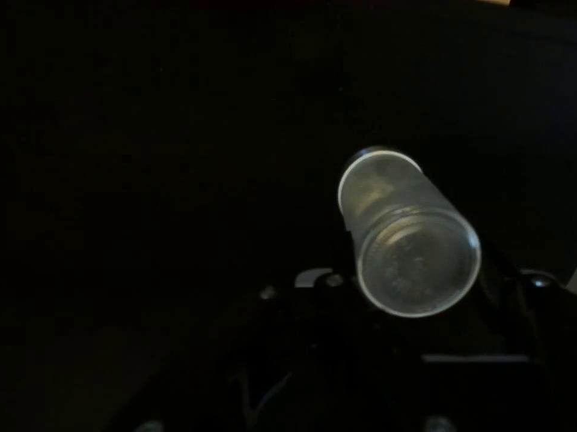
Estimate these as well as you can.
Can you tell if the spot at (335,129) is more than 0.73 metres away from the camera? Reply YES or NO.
NO
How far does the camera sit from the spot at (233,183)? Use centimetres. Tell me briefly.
The spot at (233,183) appears at a camera distance of 34.0 centimetres.
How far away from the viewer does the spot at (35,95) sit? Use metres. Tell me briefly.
Seen from the camera, the spot at (35,95) lies at a depth of 0.295 metres.
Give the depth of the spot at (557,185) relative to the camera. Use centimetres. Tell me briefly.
The camera sees the spot at (557,185) at a depth of 37.7 centimetres.
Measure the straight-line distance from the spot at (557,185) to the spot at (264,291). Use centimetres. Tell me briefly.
Between the spot at (557,185) and the spot at (264,291), the distance is 36.0 centimetres.
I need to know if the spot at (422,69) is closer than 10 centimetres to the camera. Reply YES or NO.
NO
